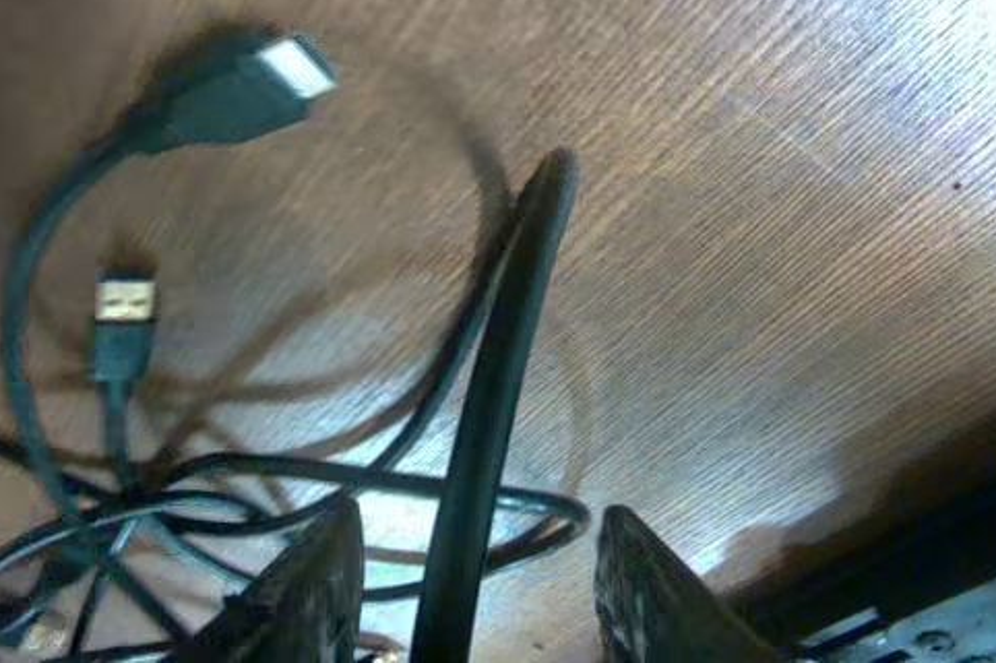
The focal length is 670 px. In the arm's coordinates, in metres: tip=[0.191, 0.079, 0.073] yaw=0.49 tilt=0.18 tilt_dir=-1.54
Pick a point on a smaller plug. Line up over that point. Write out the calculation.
Smaller plug: at (127, 302)
Going straight down, the gripper lands at: (516, 240)
Error right in the image ≈ -0.103 m
Error up in the image ≈ -0.022 m
Image right, in the arm's axes = (cos(yaw), sin(yaw)) = (cos(0.49), sin(0.49)) = (0.882, 0.471)
Image up, in the arm's axes = (-sin(yaw), cos(yaw)) = (-0.471, 0.882)
Move = error right * image right + error up * image up = -0.103 * (0.882, 0.471) + (-0.022) * (-0.471, 0.882) = (-0.080, -0.068) m
New position = tip + move = (0.191, 0.079) + (-0.080, -0.068) = (0.111, 0.011) m
Length of the move = sqrt((-0.080)^2 + (-0.068)^2) = 0.105 m
Already lined up (within 0.02 m)? 0.105 >= 0.02, so no
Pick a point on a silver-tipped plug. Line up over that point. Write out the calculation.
Silver-tipped plug: at (290, 65)
Going straight down, the gripper lands at: (516, 240)
Error right in the image ≈ -0.047 m
Error up in the image ≈ 0.043 m
Image right, in the arm's axes = (cos(yaw), sin(yaw)) = (cos(0.49), sin(0.49)) = (0.882, 0.471)
Image up, in the arm's axes = (-sin(yaw), cos(yaw)) = (-0.471, 0.882)
Move = error right * image right + error up * image up = -0.047 * (0.882, 0.471) + 0.043 * (-0.471, 0.882) = (-0.062, 0.016) m
New position = tip + move = (0.191, 0.079) + (-0.062, 0.016) = (0.129, 0.095) m
Length of the move = sqrt((-0.062)^2 + 0.016^2) = 0.064 m
Already lined up (within 0.02 m)? 0.064 >= 0.02, so no
